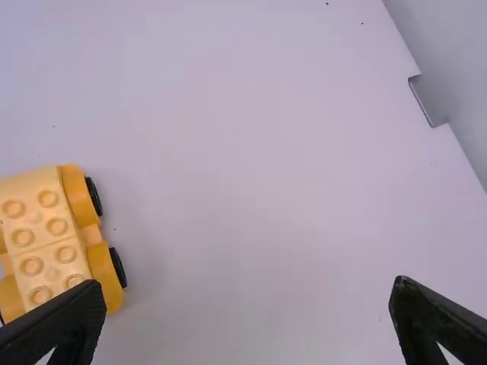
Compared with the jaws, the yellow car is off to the left.
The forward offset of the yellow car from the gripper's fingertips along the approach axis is 5.5 cm.
